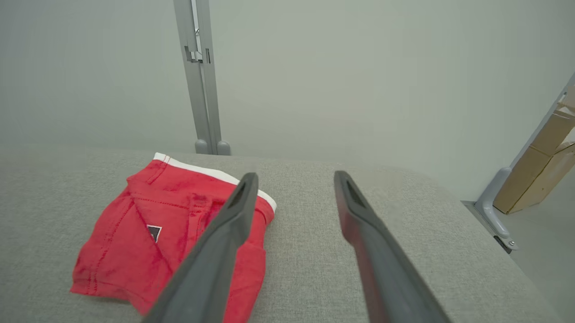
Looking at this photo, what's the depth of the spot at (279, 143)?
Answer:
694 mm
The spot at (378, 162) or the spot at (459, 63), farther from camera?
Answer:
The spot at (378, 162)
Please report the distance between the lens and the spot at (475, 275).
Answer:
244 mm
